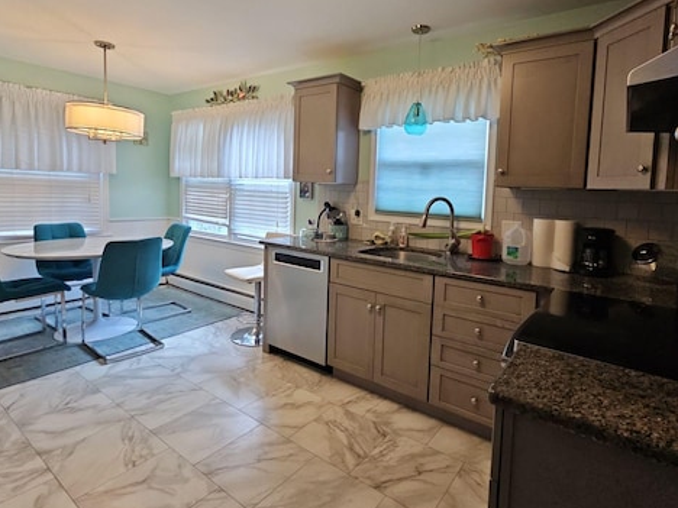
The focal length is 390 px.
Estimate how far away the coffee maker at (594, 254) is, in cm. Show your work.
Edges: (595, 227), (595, 276)
Actual span ≈ 27.2 cm
Span in the image = 276 - 227 = 49 px
Distance = focal length · actual span / span in the image = 390 · 27.2 / 49 = 216.5 cm
